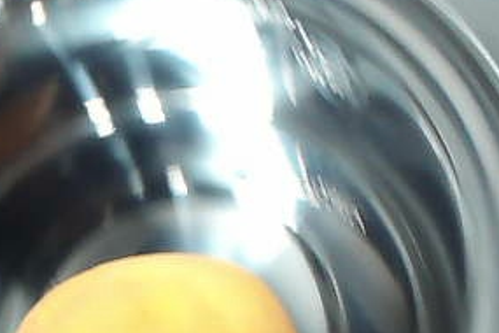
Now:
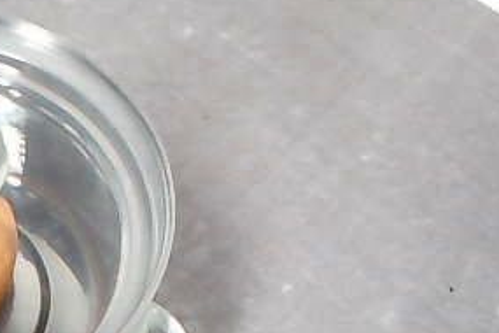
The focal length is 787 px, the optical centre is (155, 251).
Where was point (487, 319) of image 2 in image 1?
out of view
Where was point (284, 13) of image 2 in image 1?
out of view
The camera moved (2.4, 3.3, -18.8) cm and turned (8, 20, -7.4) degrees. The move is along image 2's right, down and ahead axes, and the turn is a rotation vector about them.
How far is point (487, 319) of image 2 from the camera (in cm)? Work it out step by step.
Same point in image 1: out of view, so can't triangulate
Depth by eye ≈ 56.3 cm
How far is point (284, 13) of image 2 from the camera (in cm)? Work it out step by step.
Same point in image 1: out of view, so can't triangulate
Depth by eye ≈ 68.2 cm
